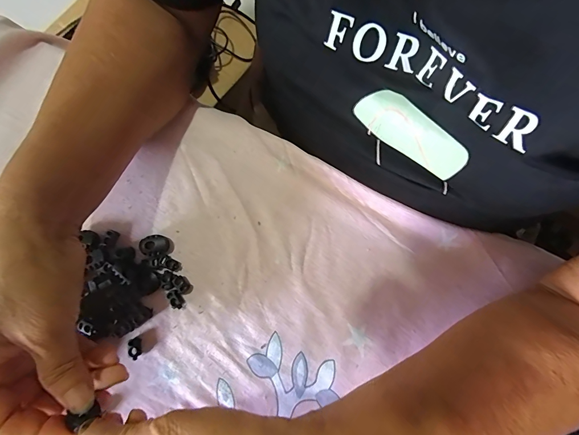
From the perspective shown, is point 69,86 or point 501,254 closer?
point 69,86

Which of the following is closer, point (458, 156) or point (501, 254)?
point (458, 156)

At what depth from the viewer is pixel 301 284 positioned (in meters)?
0.275

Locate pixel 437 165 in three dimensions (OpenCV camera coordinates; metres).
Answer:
(0.099, -0.035, 0.220)

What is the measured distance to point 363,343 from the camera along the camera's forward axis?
0.267 meters

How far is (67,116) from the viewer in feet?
0.730

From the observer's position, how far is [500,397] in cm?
17.7

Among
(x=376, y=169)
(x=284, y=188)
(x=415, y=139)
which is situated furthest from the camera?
(x=284, y=188)

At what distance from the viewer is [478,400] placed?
0.178 metres

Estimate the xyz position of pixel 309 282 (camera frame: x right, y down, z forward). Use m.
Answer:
(0.017, 0.055, 0.276)

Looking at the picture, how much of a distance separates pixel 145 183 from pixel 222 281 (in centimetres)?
11.0

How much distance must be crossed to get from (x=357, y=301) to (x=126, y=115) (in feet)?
0.759

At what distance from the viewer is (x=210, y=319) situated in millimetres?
269

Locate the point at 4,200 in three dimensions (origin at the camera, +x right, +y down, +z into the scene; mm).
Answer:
(-167, -10, 193)

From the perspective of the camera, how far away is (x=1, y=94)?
296 millimetres

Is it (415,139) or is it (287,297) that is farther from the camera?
(287,297)

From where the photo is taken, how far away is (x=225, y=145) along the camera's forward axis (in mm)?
297

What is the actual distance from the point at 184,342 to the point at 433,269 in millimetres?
215

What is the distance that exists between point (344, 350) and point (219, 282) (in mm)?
116

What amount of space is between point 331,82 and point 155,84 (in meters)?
0.145

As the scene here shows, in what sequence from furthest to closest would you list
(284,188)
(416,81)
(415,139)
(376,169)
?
1. (284,188)
2. (376,169)
3. (415,139)
4. (416,81)

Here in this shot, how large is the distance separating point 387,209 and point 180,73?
0.698 feet

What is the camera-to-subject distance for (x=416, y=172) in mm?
242
